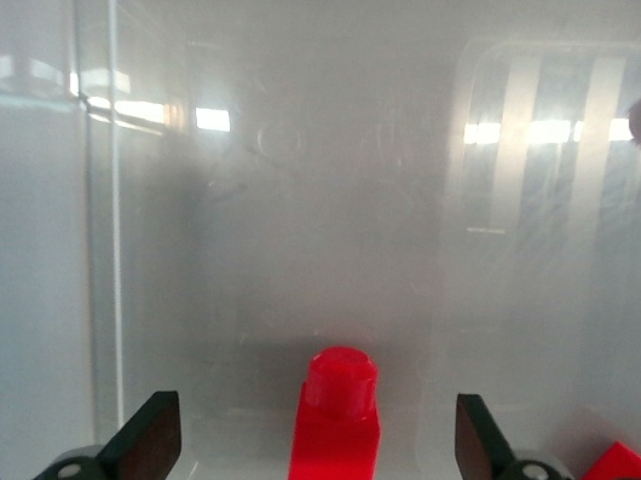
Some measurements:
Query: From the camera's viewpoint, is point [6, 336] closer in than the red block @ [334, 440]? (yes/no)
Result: No.
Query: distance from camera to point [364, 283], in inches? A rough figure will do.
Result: 8
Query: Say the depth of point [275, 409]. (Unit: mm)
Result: 202
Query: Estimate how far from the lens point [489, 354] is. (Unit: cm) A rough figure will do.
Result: 19
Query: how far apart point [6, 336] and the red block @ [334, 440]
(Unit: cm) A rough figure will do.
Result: 15
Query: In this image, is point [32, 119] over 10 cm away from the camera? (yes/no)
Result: Yes.
